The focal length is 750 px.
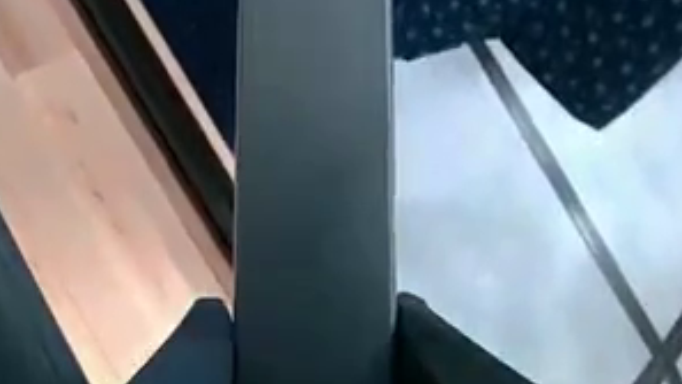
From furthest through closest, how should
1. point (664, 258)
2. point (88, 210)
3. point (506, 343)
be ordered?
point (664, 258), point (506, 343), point (88, 210)

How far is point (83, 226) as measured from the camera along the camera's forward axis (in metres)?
0.375

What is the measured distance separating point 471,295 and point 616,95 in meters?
1.310

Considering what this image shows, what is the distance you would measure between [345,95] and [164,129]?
1.087 feet

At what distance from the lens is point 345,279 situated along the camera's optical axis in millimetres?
92

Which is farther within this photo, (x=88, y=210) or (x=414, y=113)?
(x=414, y=113)

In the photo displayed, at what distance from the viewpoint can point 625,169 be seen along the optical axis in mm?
2244

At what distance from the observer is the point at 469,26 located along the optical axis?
0.420m

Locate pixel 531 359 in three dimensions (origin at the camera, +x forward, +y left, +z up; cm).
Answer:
(177.4, -43.0, -38.7)

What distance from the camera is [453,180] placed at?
179.2 centimetres

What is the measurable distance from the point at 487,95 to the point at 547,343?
0.629 meters

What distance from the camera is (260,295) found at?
9.0 centimetres

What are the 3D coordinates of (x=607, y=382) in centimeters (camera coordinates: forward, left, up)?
(192.4, -64.8, -47.2)

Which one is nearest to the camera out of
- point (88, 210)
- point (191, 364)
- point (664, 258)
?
point (191, 364)

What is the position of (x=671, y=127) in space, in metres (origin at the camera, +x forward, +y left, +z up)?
(2.472, -1.018, 0.199)

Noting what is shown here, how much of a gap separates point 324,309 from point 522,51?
396mm

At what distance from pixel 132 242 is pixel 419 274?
1.284 metres

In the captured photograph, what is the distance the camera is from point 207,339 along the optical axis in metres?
0.087

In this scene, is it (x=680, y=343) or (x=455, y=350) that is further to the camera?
(x=680, y=343)

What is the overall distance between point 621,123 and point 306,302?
2.365m

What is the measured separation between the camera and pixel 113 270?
14.93 inches

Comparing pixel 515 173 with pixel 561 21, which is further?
pixel 515 173

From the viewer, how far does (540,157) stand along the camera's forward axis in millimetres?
2020
